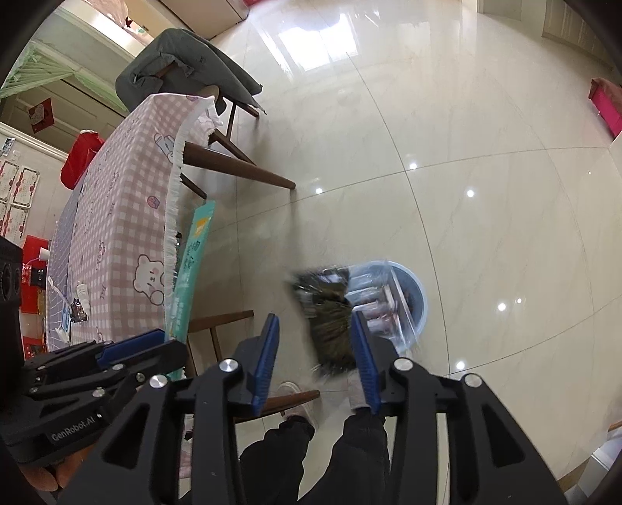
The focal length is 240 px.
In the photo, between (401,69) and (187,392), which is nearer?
(187,392)

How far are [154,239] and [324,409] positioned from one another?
83.6 centimetres

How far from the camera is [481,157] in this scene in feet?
2.482

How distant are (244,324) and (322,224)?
53.9 centimetres

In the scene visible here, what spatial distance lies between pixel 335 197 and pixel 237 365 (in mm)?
926

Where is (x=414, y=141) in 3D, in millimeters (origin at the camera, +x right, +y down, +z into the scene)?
(435, -511, 871)

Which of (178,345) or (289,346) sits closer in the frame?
(178,345)

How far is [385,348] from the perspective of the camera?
3.64 inches

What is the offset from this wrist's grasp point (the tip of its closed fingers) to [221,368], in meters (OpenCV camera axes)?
(-0.035, 0.003, -0.052)

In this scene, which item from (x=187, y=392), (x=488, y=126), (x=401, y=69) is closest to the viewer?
(x=187, y=392)

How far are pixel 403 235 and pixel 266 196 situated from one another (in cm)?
63.2

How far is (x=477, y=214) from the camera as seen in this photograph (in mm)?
740

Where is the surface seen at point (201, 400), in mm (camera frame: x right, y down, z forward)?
(-36, 45, 61)

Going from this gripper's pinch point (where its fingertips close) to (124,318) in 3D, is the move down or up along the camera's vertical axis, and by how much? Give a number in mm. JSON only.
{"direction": "down", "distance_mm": 49}

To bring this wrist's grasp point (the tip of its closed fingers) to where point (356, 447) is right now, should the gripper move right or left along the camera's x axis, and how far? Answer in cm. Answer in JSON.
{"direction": "right", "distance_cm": 10.4}

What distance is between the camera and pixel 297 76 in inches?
47.09

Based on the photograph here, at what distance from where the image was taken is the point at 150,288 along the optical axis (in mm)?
323

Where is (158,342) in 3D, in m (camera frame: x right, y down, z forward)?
(-0.111, 0.059, 0.138)

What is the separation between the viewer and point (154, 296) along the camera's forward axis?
32.9 centimetres

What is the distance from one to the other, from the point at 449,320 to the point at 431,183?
0.519m

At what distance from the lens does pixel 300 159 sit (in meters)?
1.045

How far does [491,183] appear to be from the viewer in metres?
0.729

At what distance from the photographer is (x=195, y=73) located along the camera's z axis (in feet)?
2.385

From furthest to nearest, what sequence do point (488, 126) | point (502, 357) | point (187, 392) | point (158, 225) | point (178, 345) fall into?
point (488, 126)
point (502, 357)
point (158, 225)
point (178, 345)
point (187, 392)

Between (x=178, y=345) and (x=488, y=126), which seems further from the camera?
(x=488, y=126)

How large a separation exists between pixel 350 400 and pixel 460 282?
57.8 centimetres

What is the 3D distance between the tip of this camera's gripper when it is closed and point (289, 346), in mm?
840
